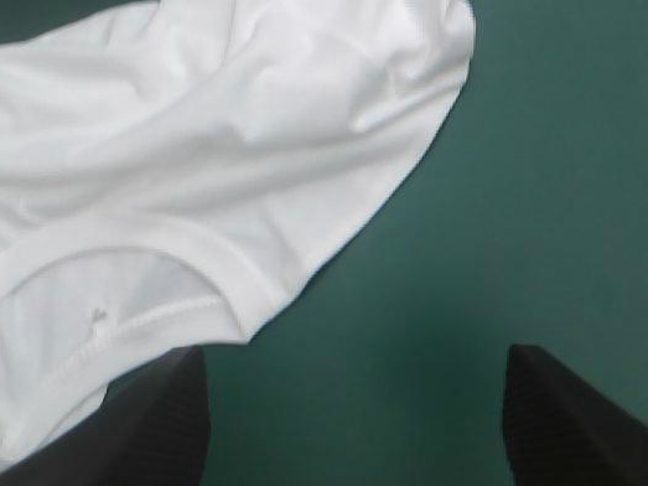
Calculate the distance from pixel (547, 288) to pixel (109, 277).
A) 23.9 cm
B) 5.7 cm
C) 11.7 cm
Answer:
A
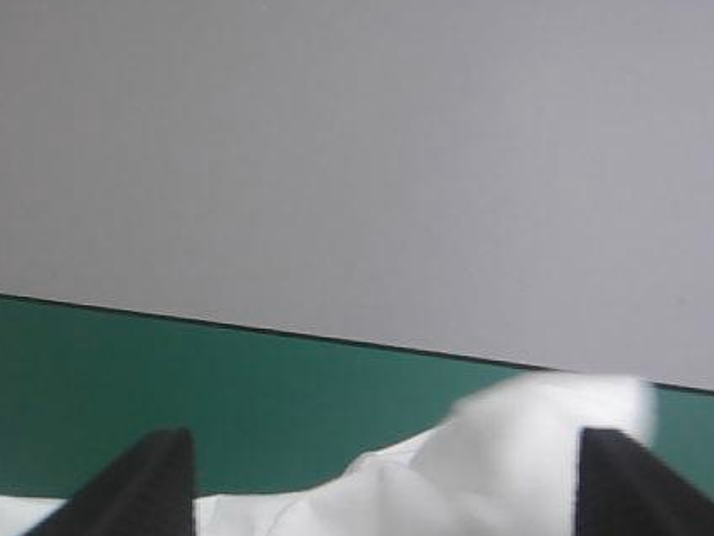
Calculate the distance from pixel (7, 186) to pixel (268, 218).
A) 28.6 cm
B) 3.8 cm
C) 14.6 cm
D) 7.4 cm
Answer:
C
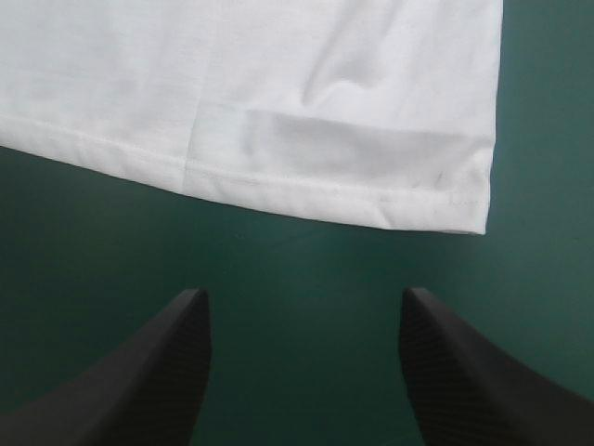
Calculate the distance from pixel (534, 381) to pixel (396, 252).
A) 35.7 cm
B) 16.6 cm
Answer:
B
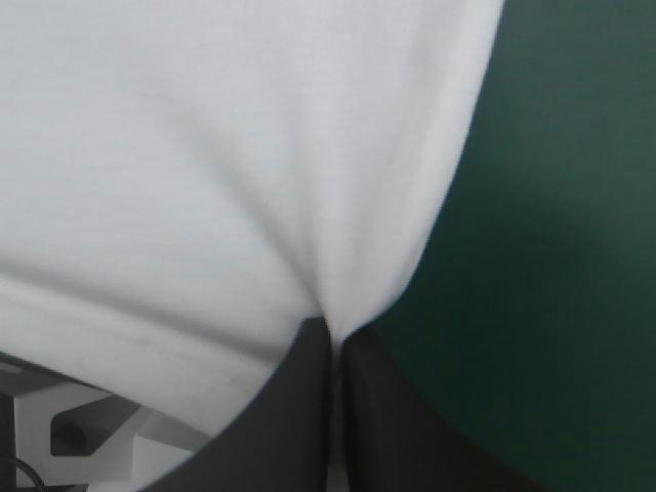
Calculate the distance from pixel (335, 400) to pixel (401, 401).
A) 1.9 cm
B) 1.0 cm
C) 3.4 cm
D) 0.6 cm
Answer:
C
